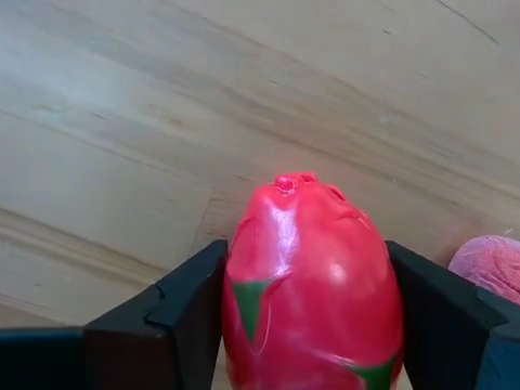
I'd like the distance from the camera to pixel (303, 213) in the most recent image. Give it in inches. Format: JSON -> {"value_in": 3.3}
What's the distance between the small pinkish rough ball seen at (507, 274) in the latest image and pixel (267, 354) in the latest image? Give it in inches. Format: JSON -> {"value_in": 2.7}
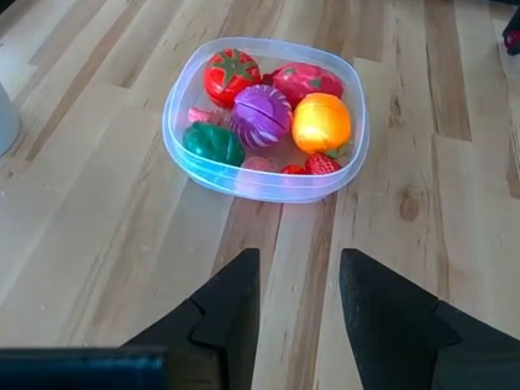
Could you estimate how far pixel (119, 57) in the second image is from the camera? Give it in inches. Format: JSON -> {"value_in": 16.6}
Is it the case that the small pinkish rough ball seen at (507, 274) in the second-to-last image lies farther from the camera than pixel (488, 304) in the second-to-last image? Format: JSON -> {"value": true}
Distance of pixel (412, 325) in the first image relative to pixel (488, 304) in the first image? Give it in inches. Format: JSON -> {"value_in": 0.9}
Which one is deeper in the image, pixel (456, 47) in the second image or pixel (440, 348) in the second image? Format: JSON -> {"value": "pixel (456, 47) in the second image"}
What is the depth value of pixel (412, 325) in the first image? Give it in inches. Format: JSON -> {"value_in": 3.2}
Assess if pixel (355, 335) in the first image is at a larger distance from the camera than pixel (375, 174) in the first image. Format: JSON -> {"value": false}
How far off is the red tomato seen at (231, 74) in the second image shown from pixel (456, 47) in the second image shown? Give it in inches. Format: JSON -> {"value_in": 12.3}
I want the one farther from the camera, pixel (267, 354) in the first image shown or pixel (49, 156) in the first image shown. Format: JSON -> {"value": "pixel (49, 156) in the first image shown"}
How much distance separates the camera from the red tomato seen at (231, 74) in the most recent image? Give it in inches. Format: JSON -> {"value_in": 13.9}
